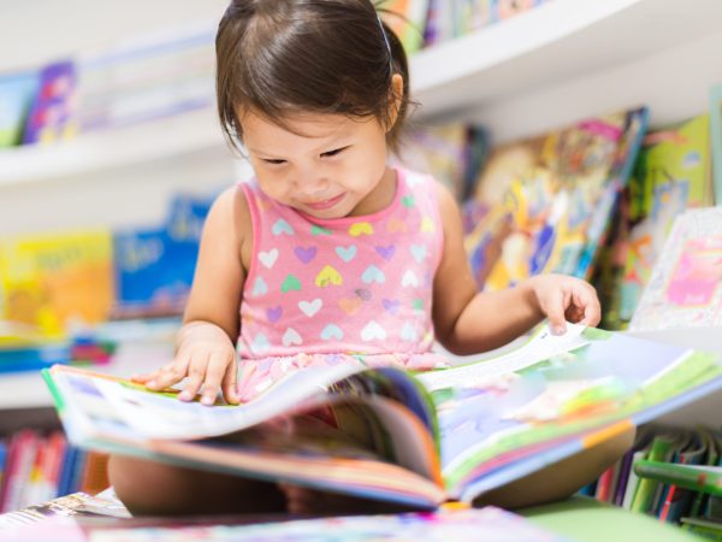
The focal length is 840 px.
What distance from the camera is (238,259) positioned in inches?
35.6

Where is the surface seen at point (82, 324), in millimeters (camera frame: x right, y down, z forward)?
(-560, 108, 1683)

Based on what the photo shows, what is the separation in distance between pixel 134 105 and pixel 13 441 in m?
0.65

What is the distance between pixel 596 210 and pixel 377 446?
1.81 feet

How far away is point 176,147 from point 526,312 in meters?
0.89

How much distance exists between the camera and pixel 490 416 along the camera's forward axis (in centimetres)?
59

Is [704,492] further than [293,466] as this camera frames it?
Yes

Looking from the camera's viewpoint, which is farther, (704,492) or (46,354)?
(46,354)

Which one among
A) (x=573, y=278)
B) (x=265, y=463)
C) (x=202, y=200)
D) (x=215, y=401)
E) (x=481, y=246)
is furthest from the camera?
(x=202, y=200)

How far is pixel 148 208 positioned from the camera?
1817 millimetres

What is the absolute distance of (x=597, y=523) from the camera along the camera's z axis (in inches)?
21.0

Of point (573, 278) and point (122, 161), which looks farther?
point (122, 161)

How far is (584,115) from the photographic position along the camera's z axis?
45.8 inches

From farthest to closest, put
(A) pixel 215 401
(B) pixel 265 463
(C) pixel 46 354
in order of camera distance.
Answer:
(C) pixel 46 354
(A) pixel 215 401
(B) pixel 265 463

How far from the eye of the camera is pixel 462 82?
1.18 meters

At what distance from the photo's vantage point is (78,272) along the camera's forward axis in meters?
1.74

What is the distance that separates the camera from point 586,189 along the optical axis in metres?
1.05

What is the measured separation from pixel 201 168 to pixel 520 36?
903 millimetres

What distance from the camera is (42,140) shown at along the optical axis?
5.53ft

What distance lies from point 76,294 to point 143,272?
5.9 inches

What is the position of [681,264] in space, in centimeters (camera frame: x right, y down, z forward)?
(34, -1, 89)

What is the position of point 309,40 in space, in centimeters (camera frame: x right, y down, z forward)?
(-5, -21, 77)

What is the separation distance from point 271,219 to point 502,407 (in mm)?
401
